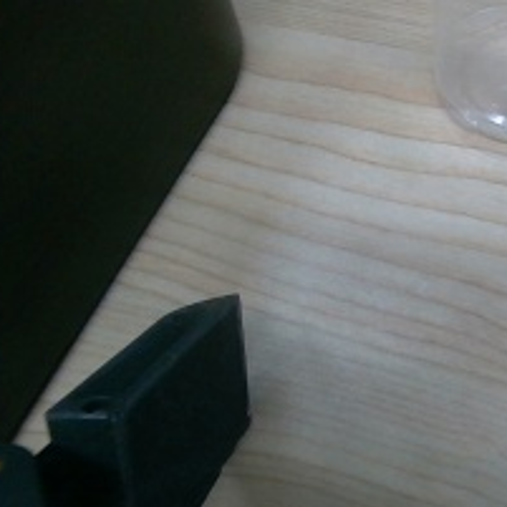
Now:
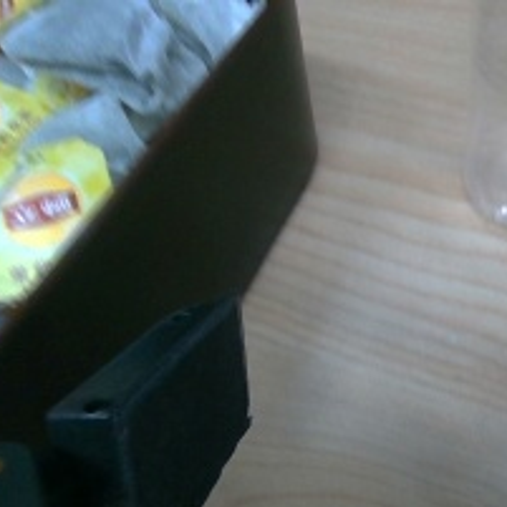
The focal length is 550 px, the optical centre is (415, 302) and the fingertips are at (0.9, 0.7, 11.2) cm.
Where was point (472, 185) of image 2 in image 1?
[447, 88]
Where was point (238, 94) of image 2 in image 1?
out of view
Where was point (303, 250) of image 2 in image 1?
[222, 181]
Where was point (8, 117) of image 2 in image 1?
out of view
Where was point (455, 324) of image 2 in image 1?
[425, 266]
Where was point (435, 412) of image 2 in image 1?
[398, 388]
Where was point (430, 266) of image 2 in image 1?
[391, 192]
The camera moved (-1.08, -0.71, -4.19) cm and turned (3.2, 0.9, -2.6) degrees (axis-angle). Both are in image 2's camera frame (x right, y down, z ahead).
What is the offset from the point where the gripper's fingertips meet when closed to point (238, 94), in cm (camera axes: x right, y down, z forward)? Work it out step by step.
Match in image 1: out of view, so can't triangulate
Depth ≈ 12.6 cm
Right of the camera = (x - centre x) * depth / focal length = (238 - 415) * 12.6 / 550 = -4.1 cm
Down from the camera = (y - centre y) * depth / focal length = (94 - 302) * 12.6 / 550 = -4.8 cm
From the fingertips = (right, down, depth) - fingertips = (-4.1, -4.8, 12.6) - (0.9, 0.7, 11.2) = (-5.0, -5.5, 1.4) cm
Is that point where the fingertips would close? no
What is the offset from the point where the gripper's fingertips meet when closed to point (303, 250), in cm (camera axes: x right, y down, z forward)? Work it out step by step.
Match in image 1: (222, 181)
Lens distortion: small
Without the rotation = (222, 181) rotated by (-3.2, -0.9, 2.6) degrees = (219, 204)
Disparity in x = 219 - 303 = -84 px
Pixels from centre = 219 - 415 = -196 px
Depth = (focal length * move right - pixels from centre * move ahead) / disparity = (550 * (-1.08) - (-196) * (-4.19)) / (-84) = (-594 - 821.24) / (-84) = -1415.24 / (-84) = 16.8 cm
Right of the camera = (x - centre x) * depth / focal length = (303 - 415) * 16.8 / 550 = -3.4 cm
Down from the camera = (y - centre y) * depth / focal length = (250 - 302) * 16.8 / 550 = -1.6 cm
From the fingertips = (right, down, depth) - fingertips = (-3.4, -1.6, 16.8) - (0.9, 0.7, 11.2) = (-4.3, -2.3, 5.6) cm
Is that point where the fingertips would close? no
